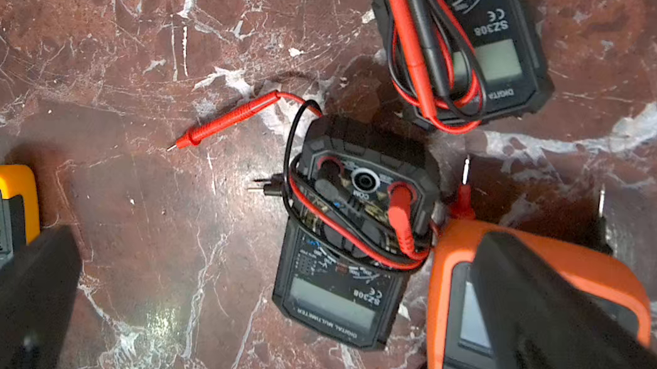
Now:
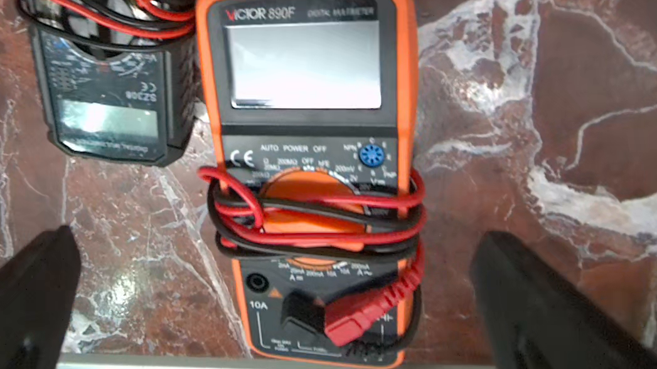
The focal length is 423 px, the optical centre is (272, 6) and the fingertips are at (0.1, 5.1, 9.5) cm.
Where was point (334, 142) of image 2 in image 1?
out of view
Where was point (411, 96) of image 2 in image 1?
out of view
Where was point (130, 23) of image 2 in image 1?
[381, 252]
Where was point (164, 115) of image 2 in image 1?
[381, 317]
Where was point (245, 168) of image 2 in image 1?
out of view
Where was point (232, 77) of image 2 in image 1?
[461, 321]
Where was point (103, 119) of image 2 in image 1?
[326, 301]
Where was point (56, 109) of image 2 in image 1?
[289, 282]
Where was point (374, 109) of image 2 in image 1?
out of view
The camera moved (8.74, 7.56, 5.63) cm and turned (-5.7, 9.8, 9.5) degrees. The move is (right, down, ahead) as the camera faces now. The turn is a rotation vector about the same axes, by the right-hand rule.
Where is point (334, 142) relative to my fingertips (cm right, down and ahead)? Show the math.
In image 1: out of view, so can't triangulate
Depth ≈ 16.0 cm
Right of the camera ≈ 2.3 cm
Down from the camera ≈ 4.8 cm
From the fingertips = (right, down, depth) - fingertips = (2.3, 4.8, 16.0) - (0.1, 5.1, 9.5) = (2.2, -0.3, 6.5) cm
Between the fingers? no
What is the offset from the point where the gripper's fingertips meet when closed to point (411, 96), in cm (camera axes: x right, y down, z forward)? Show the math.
In image 1: out of view, so can't triangulate
Depth ≈ 15.3 cm
Right of the camera ≈ 5.0 cm
Down from the camera ≈ 3.0 cm
From the fingertips = (right, down, depth) - fingertips = (5.0, 3.0, 15.3) - (0.1, 5.1, 9.5) = (4.9, -2.1, 5.8) cm
Between the fingers? no
